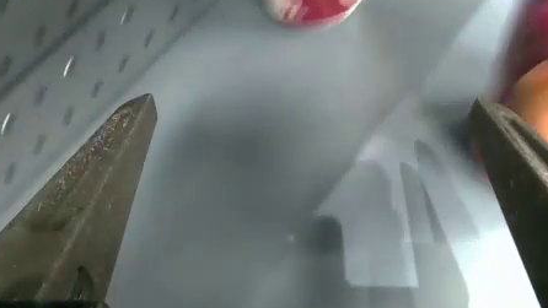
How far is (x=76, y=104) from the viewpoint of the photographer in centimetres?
25.9

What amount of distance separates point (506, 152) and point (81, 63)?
0.777 ft

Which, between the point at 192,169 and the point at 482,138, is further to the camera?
the point at 192,169

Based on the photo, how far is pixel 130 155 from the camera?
0.341ft

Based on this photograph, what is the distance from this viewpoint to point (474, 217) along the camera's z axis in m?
0.182

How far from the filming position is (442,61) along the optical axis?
0.219 m

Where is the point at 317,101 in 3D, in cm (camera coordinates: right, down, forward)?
(2.5, -3.0, 22.9)

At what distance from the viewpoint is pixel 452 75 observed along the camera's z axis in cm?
21.4

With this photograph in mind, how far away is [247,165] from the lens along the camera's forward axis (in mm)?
223

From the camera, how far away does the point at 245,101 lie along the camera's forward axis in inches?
9.60

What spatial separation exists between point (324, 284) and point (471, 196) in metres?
0.079

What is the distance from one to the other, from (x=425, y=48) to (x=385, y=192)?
92mm

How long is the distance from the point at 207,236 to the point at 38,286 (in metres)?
0.145

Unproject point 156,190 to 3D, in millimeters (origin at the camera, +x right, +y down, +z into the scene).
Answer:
(-68, 21, 235)

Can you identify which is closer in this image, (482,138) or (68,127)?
(482,138)

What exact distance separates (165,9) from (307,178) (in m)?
0.155

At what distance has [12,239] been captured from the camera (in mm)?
76

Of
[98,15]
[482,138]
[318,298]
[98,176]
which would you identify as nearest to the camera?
[98,176]

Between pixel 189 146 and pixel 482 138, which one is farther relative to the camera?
pixel 189 146

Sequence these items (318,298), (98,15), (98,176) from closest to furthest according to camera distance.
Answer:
(98,176)
(318,298)
(98,15)

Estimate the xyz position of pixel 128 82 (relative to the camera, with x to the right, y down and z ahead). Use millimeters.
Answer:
(-101, -50, 277)

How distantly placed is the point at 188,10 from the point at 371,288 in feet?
0.716

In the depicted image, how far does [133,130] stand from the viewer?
0.346ft
